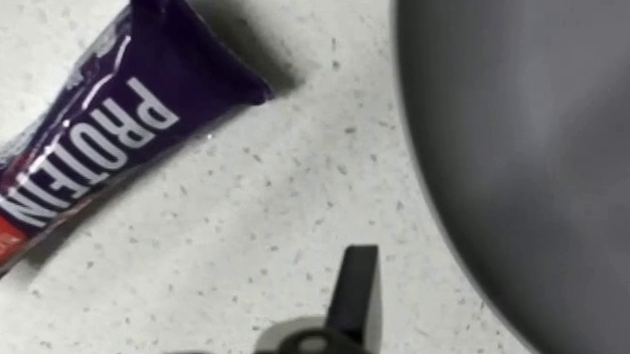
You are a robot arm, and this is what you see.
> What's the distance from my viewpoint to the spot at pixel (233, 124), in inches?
9.2
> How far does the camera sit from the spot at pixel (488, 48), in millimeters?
198
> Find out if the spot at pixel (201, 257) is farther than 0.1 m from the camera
yes
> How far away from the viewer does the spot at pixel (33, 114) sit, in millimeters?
251
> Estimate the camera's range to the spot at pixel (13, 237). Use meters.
0.234
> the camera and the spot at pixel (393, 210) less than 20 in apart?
yes
